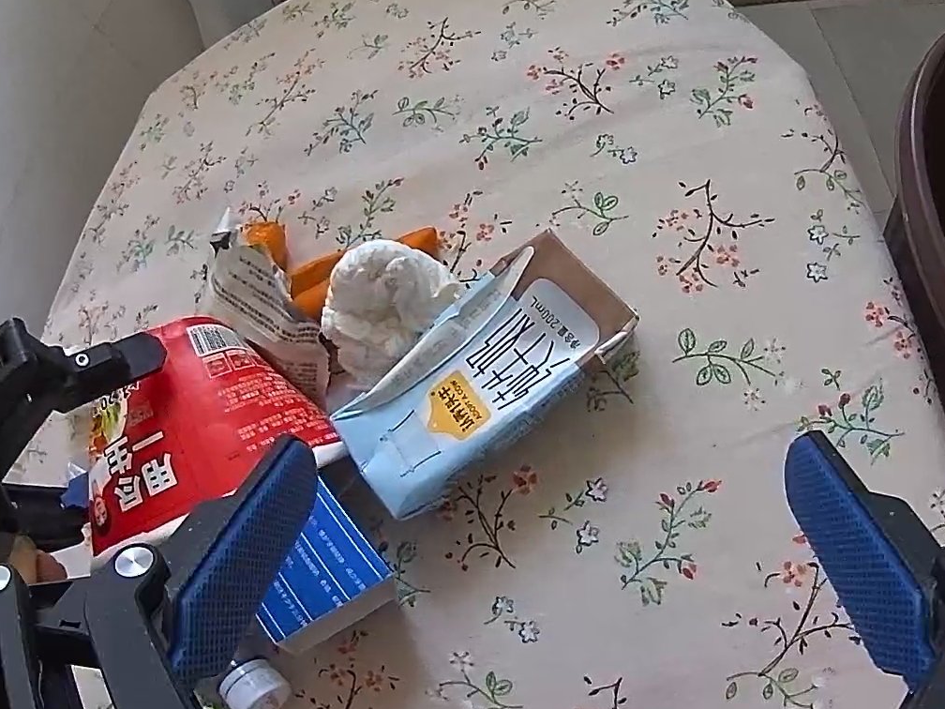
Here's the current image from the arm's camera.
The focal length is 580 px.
Could a parallel gripper set to 8 centimeters close around the light blue carton seen at x=535, y=322?
Yes
Quick check: how far is the blue box seen at x=332, y=580 from the light blue carton seen at x=535, y=322, in centimetres? Reply in plain English.
A straight line from the blue box seen at x=332, y=580 to the light blue carton seen at x=535, y=322 would be 12 centimeters long.
